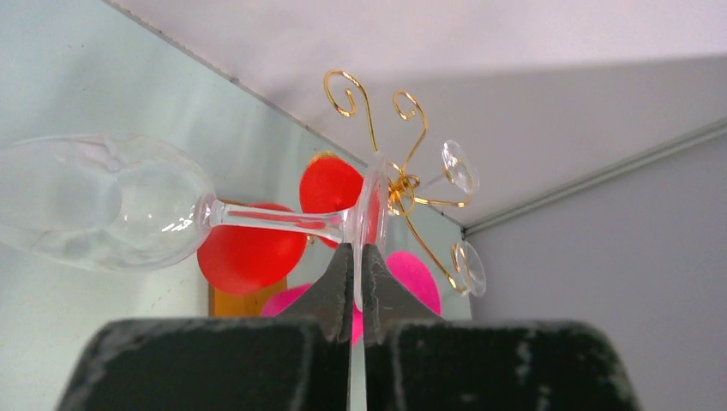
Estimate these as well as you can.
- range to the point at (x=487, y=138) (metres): 0.854
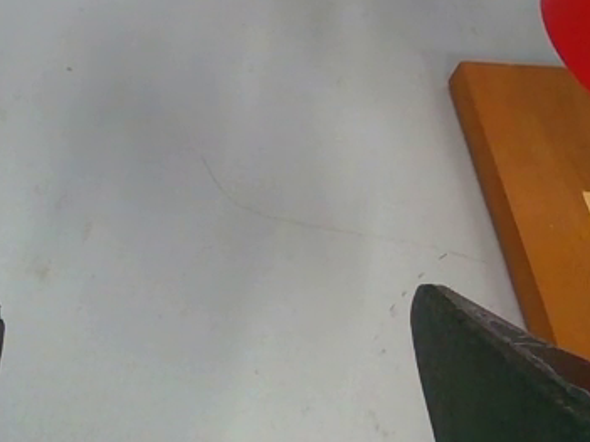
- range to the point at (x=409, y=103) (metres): 0.449
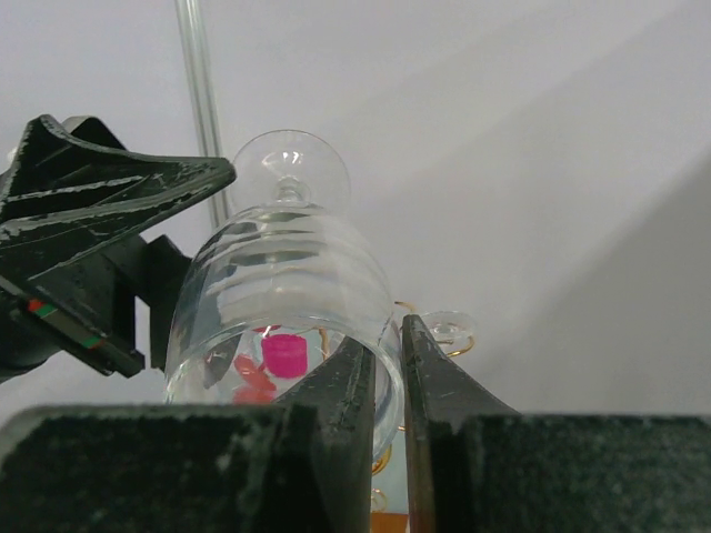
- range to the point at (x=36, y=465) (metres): 0.033
